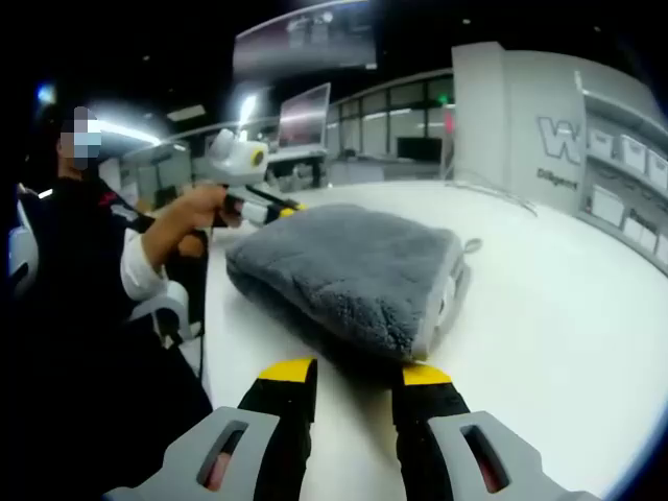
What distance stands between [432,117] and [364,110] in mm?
1728

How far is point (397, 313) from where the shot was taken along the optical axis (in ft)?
0.302

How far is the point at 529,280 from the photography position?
21.5cm

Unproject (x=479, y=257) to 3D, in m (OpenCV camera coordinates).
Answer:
(0.184, -0.004, 0.273)

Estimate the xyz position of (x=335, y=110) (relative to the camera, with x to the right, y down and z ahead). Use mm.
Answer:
(-305, -3689, 4569)

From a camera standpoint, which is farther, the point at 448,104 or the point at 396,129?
the point at 396,129

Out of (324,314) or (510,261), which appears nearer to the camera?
(324,314)

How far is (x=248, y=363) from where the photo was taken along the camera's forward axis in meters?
0.136

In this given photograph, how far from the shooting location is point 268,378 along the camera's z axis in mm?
83

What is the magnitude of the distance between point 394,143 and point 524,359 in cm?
440.5

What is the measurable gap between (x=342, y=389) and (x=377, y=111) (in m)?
4.855

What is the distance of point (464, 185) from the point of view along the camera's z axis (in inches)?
35.81

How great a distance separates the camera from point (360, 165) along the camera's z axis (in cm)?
223.7

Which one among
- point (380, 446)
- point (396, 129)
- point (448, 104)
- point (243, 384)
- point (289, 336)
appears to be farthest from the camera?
point (396, 129)

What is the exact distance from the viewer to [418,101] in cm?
302.5

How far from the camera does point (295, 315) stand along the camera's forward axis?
0.184 metres

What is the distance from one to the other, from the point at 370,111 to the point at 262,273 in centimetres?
495.6

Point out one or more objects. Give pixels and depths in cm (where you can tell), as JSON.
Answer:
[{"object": "towel", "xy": [350, 265]}, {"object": "monitor", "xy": [305, 116], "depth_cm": 68.2}]
